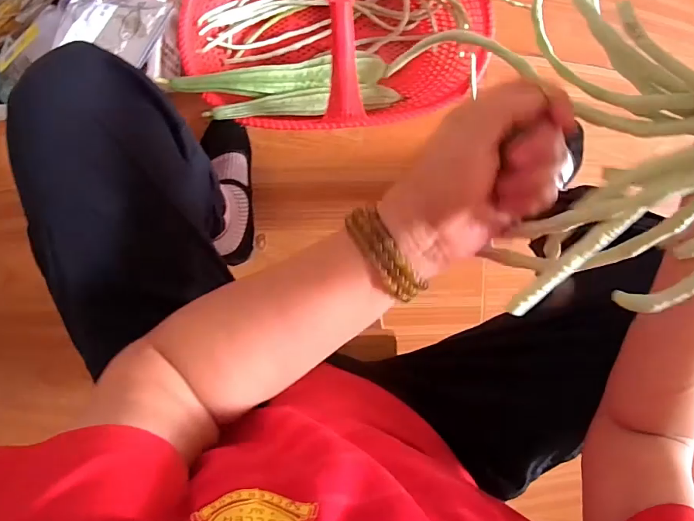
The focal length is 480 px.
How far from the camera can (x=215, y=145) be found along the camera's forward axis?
0.708 meters

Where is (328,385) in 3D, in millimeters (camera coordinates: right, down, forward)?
(-14, 95, 355)

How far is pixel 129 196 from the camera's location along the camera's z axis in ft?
1.021

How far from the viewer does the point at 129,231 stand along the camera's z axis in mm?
316

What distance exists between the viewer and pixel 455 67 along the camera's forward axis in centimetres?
66.4

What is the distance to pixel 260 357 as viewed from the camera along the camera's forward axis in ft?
0.919

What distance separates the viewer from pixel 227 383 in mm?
276

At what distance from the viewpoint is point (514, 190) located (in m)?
0.259

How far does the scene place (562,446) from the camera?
363 millimetres

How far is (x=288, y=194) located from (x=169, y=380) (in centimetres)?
47.9

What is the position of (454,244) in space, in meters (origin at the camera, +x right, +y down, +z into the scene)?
(0.062, -0.009, 0.270)

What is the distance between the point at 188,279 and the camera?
1.185 ft

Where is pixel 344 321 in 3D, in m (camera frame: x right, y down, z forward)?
(-0.002, 0.036, 0.285)
